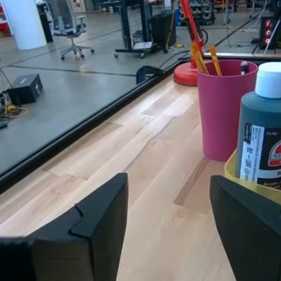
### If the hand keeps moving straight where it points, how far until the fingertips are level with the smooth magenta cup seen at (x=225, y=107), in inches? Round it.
Approximately 9 in.

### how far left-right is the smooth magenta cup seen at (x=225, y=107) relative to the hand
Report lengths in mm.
Right by 89 mm.

